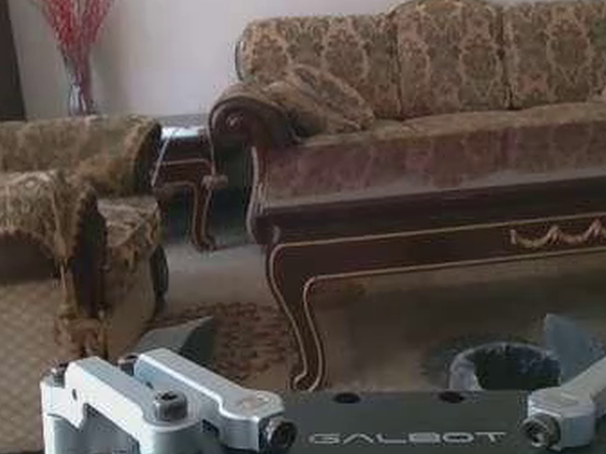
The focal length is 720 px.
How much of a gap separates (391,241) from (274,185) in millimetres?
373

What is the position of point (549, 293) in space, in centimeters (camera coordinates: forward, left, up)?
(232.5, -81.0, -22.0)

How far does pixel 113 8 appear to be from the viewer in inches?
140.31

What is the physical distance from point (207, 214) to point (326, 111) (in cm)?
66.8

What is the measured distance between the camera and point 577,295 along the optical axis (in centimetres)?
228.5

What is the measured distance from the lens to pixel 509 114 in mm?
3296

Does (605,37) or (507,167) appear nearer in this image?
(507,167)

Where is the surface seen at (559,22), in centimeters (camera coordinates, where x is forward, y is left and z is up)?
(333.2, -125.1, 99.5)

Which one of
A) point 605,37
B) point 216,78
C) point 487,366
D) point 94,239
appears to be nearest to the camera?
point 487,366

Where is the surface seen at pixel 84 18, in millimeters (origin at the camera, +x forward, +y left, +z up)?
(3464, 1066, 1017)

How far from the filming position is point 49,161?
226.1 centimetres

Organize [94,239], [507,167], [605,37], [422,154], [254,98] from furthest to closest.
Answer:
[605,37] > [254,98] > [422,154] > [507,167] > [94,239]

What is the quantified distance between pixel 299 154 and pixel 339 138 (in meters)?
0.518

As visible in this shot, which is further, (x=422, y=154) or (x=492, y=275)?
(x=492, y=275)

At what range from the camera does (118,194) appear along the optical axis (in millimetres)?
2231

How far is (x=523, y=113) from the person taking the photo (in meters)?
3.259

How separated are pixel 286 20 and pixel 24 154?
5.039ft

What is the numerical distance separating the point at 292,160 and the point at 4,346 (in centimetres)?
103.4

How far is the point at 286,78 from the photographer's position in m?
2.992

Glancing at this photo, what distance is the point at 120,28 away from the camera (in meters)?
3.592

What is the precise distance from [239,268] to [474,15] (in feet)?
5.579

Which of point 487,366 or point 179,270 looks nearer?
point 487,366

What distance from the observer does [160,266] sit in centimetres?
245.8
